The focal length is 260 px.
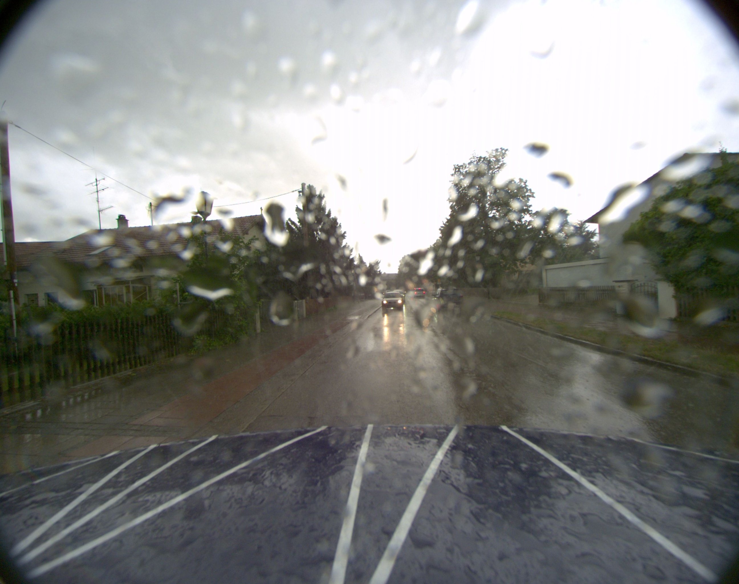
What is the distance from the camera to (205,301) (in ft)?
23.4

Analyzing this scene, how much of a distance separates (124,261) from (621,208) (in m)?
37.0

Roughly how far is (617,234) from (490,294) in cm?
1189

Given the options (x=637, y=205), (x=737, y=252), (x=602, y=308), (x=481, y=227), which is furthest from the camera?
(x=481, y=227)

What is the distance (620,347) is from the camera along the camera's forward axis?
6196mm

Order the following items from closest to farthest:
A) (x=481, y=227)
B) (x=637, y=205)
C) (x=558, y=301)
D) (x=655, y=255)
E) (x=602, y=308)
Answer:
1. (x=655, y=255)
2. (x=602, y=308)
3. (x=558, y=301)
4. (x=637, y=205)
5. (x=481, y=227)

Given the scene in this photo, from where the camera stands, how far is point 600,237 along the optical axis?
23914mm

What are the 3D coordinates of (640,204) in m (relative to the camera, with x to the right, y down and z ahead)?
(22.13, -7.44, 21.29)

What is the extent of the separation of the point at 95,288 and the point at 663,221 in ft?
88.8

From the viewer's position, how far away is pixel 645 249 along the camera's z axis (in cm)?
935

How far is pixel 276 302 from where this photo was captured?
44.7 feet

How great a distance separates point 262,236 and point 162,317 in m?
14.4

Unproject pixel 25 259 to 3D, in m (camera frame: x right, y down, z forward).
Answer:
(-22.05, -2.25, 16.57)

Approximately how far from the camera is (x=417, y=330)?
412 inches

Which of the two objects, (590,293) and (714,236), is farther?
(590,293)

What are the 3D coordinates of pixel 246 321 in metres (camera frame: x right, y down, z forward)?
(-4.27, 0.91, 8.91)

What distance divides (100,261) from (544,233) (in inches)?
1314

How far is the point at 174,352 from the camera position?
5993 millimetres

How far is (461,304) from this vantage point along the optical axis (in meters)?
15.9

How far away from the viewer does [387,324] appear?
1249cm

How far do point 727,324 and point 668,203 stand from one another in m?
4.08

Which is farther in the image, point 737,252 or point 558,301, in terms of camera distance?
point 558,301

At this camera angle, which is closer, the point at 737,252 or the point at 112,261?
the point at 737,252
